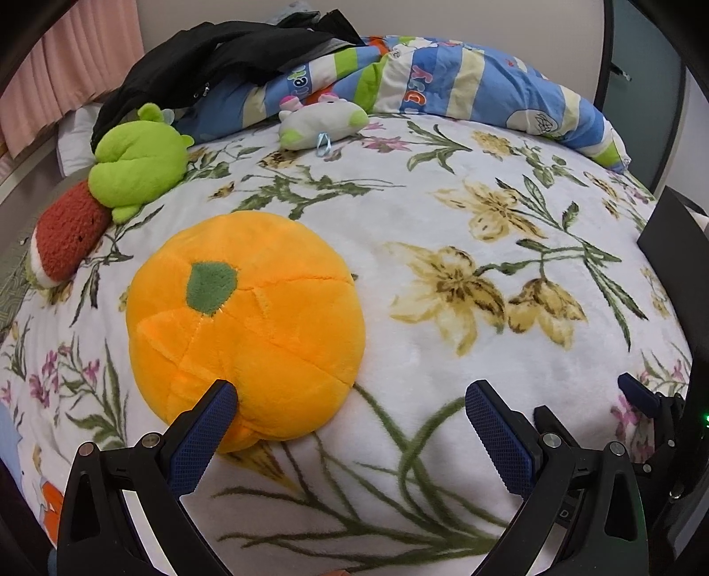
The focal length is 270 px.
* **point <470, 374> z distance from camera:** 15.7 cm
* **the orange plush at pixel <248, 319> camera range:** 11.4 cm
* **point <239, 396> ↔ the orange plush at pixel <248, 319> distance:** 3.4 cm
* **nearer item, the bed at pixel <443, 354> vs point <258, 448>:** point <258, 448>
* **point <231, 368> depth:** 10.8 cm
